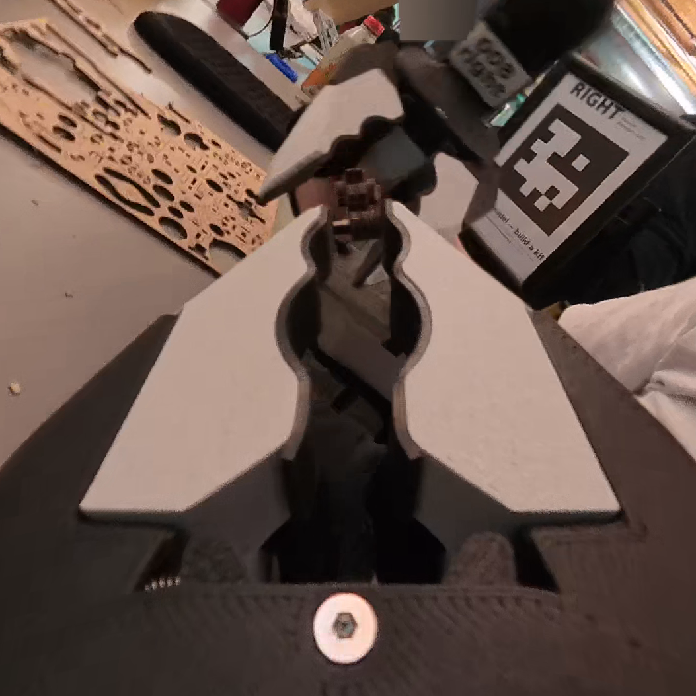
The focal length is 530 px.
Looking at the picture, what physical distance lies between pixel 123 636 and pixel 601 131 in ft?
2.651

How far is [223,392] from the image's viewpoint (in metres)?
0.083

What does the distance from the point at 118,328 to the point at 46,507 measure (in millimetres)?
137

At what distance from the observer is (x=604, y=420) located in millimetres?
77

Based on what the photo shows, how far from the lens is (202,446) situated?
0.249 feet

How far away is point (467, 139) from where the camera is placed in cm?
24.5

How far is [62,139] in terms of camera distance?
245 millimetres

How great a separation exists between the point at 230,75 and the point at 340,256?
0.224 meters

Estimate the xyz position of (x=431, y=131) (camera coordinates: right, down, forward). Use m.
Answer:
(0.041, -0.107, 0.243)

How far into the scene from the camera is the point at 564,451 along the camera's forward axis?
7.4 cm

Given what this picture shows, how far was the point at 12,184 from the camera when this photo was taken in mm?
203

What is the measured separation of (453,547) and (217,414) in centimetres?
3.7

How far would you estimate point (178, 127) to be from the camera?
340 mm

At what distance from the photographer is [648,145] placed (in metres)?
0.646

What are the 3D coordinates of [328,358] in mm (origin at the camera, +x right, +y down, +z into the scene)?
(-17, 4, 532)

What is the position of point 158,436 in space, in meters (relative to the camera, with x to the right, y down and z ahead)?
(-0.026, 0.011, 0.078)
